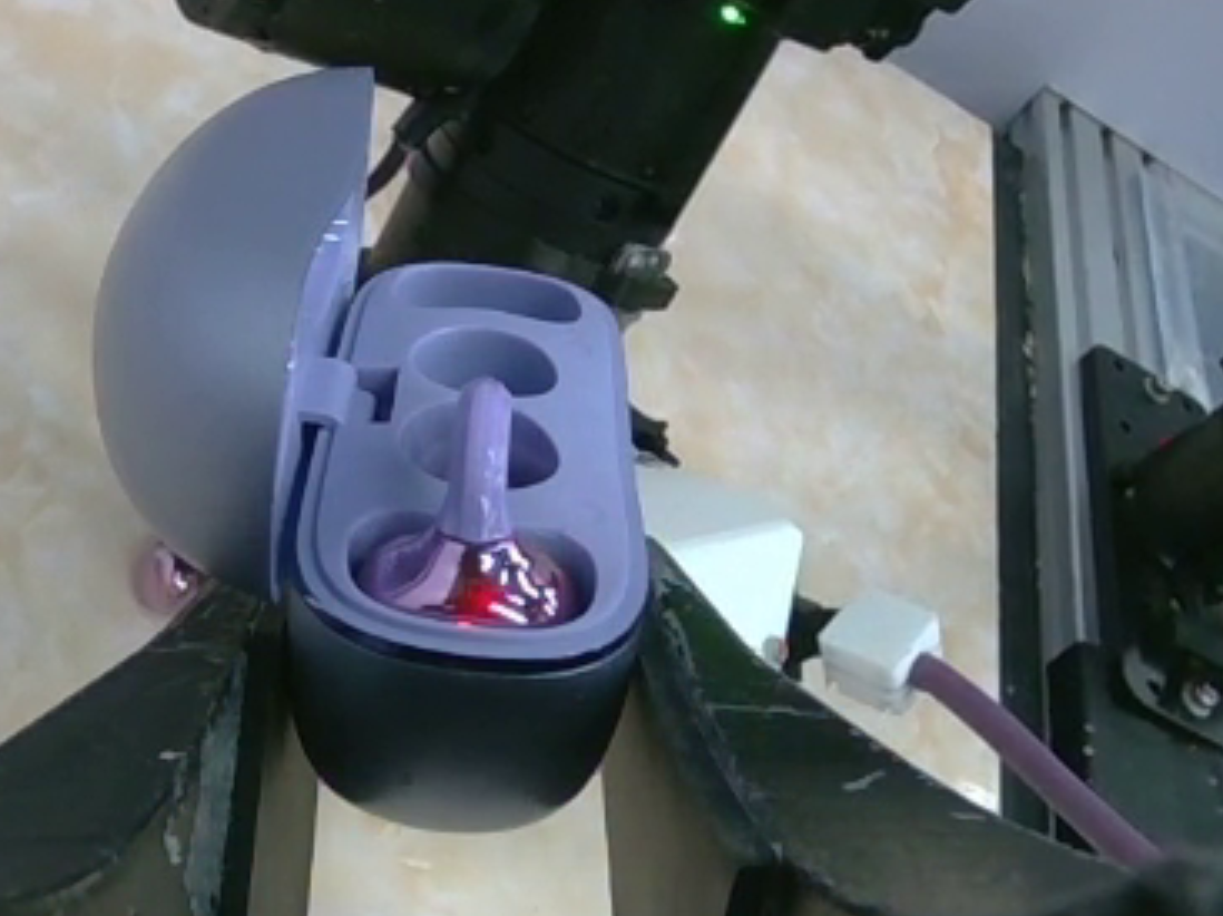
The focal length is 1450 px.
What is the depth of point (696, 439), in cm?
52.5
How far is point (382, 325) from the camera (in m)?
0.132
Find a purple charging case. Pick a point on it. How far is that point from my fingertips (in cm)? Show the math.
Where the fingertips would meet: pixel (454, 573), depth ~ 14.9 cm
Purple charging case: pixel (279, 376), depth ~ 11.6 cm
Forward = object depth - fingertip depth = 11.6 - 14.9 = -3.3 cm
Right of the fingertips ~ -1.4 cm
Down from the fingertips ~ -2.0 cm
Straight-line distance = sqrt(forward**2 + right**2 + down**2) = sqrt((-3.3)**2 + (-1.4)**2 + (-2.0)**2) = 4.1 cm
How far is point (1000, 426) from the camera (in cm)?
63.3
